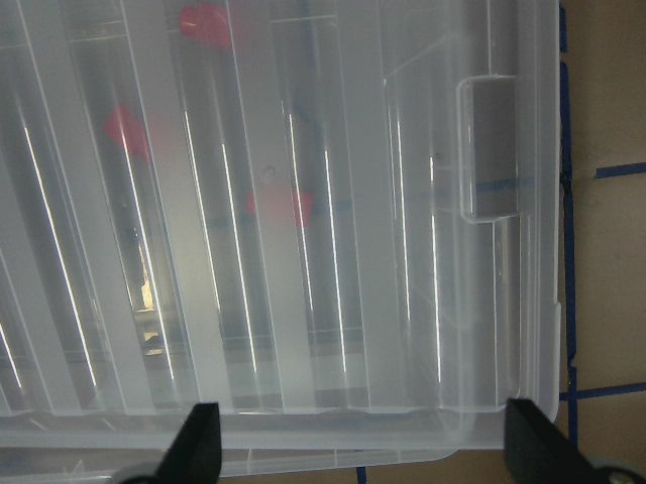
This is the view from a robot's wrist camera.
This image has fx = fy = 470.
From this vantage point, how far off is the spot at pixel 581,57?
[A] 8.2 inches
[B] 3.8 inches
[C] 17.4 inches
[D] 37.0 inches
C
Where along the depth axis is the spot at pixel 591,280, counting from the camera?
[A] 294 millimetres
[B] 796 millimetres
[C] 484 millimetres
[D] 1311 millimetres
C
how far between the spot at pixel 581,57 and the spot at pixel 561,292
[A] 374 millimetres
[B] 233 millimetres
B
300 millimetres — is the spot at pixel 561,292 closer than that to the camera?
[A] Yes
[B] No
B
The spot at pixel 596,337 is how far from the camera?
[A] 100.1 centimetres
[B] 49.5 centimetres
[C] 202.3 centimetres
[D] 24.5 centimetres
B
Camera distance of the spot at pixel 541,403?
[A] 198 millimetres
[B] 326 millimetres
B
